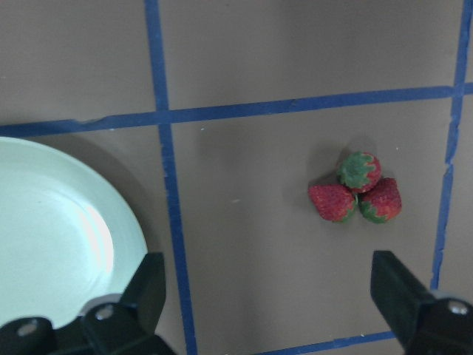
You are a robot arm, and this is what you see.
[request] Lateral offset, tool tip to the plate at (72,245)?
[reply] Left: 5.8 in
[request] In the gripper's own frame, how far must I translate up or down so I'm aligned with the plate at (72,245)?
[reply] Down: 1.5 in
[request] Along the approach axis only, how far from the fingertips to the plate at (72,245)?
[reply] 4.0 in
